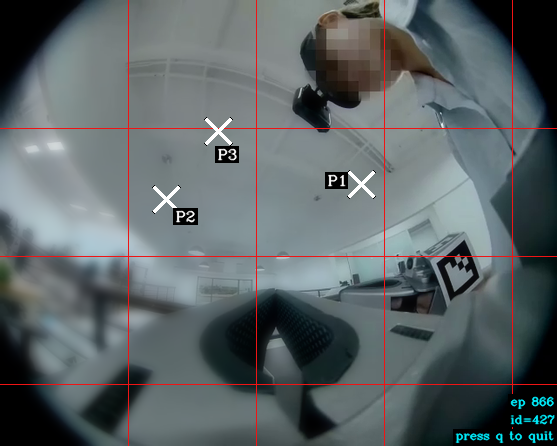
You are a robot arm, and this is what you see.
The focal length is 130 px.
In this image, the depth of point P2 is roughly 3.34 m.
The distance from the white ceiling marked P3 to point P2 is 2.87 m.
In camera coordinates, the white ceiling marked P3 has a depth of 2.07 m.
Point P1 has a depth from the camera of 3.52 m.
